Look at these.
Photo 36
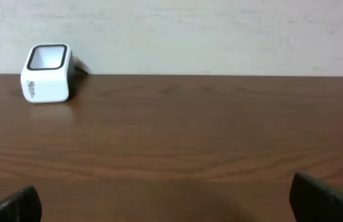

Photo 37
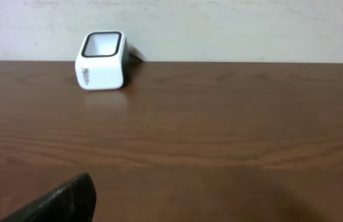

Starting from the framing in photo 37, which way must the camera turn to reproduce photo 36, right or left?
right
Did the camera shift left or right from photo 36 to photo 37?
left
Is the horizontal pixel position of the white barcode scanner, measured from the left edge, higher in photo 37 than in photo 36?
yes
